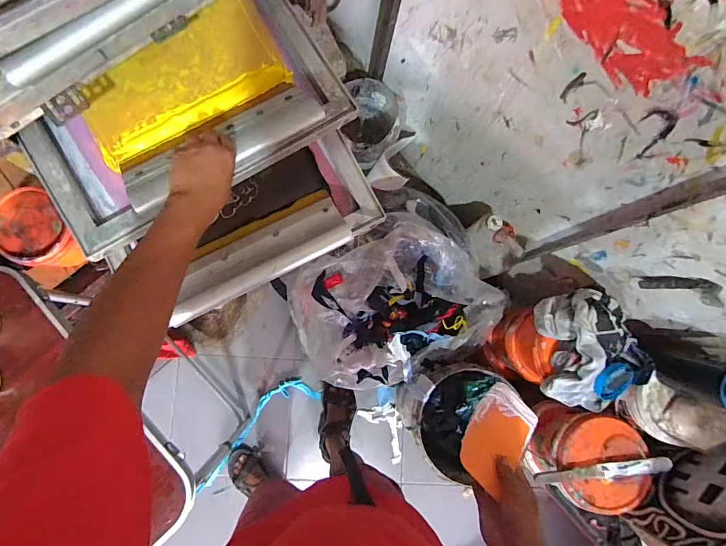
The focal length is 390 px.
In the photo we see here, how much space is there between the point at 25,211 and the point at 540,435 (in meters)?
1.547

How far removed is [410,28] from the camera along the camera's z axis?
1036 mm

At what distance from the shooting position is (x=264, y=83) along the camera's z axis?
635 mm

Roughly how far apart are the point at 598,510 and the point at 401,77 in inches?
49.29

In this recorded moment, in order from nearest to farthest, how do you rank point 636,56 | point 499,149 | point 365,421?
1. point 636,56
2. point 499,149
3. point 365,421

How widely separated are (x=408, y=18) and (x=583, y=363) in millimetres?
936

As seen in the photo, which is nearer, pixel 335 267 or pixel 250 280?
pixel 250 280

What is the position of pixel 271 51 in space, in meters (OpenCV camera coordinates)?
(-0.154, -0.372, 0.651)

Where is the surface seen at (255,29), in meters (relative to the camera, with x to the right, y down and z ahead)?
(-0.183, -0.410, 0.653)

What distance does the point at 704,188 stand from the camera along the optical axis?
71.7cm

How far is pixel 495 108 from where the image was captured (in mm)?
997

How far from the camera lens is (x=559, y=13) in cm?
72.1

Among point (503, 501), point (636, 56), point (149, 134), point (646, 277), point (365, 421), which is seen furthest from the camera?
point (365, 421)

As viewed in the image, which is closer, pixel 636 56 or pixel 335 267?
pixel 636 56

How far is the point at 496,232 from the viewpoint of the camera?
3.984 ft

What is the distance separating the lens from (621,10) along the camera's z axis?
0.643 meters

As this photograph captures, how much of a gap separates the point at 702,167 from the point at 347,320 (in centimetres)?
83.4

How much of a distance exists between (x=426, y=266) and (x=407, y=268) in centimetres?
7.9

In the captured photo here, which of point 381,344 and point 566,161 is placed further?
point 381,344

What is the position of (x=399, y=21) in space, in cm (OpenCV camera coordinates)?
(9.4, -65.9, 103.9)

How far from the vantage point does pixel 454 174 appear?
134.3 cm

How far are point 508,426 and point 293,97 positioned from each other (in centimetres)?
59.9

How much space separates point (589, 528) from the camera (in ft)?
4.022
